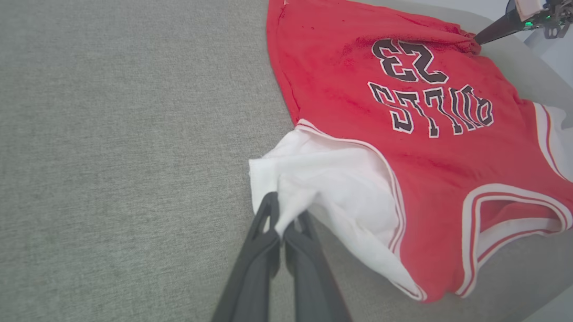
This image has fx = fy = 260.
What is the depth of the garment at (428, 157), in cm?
26.0
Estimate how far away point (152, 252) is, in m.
0.154
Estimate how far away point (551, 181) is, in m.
0.271
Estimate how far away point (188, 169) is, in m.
0.181
